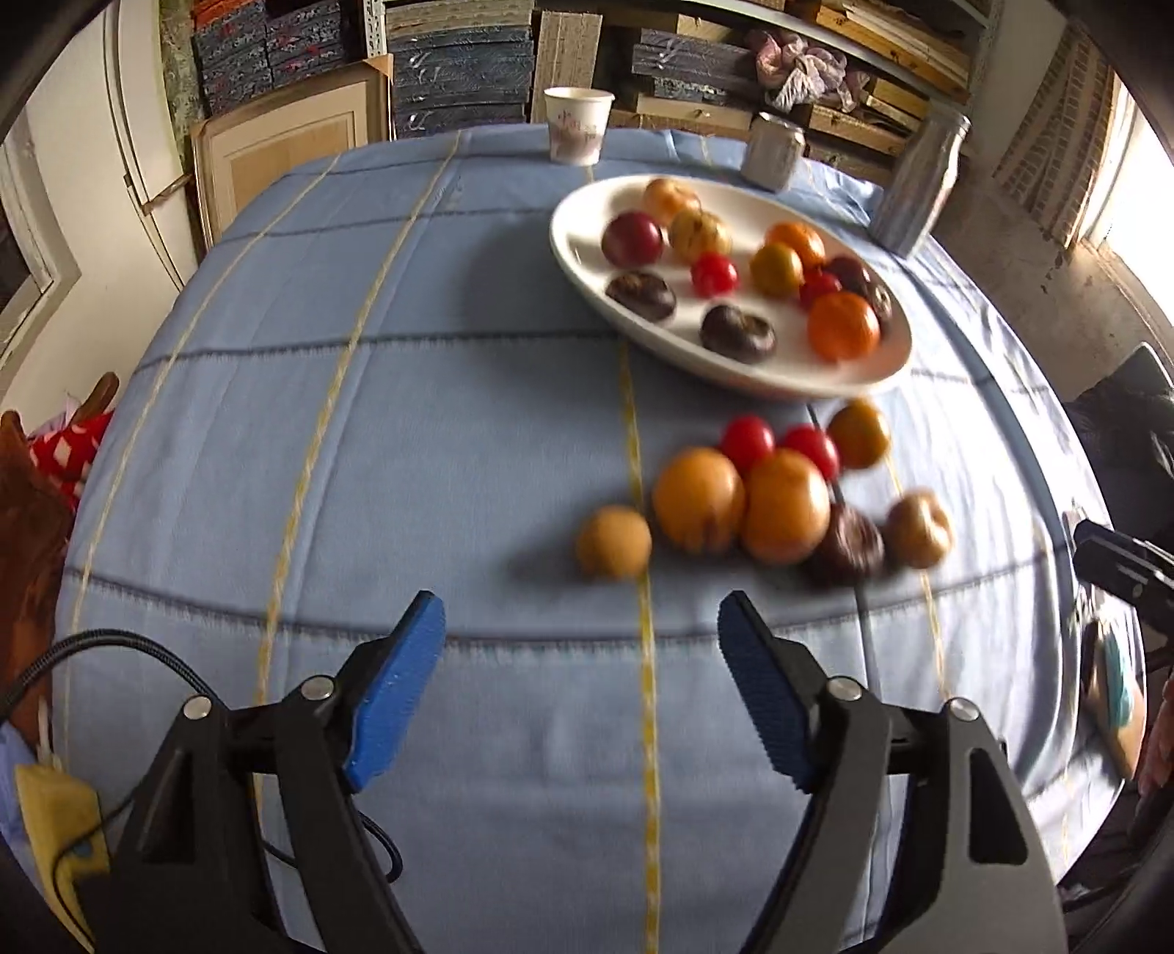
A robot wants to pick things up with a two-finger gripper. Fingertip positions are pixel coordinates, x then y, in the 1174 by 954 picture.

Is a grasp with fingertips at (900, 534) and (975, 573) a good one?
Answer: No

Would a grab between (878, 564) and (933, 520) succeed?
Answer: Yes

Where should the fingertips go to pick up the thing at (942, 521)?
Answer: [[878, 489], [933, 591]]

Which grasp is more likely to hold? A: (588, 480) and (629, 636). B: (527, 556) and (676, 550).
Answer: A

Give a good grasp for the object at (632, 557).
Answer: [[604, 635], [617, 481]]

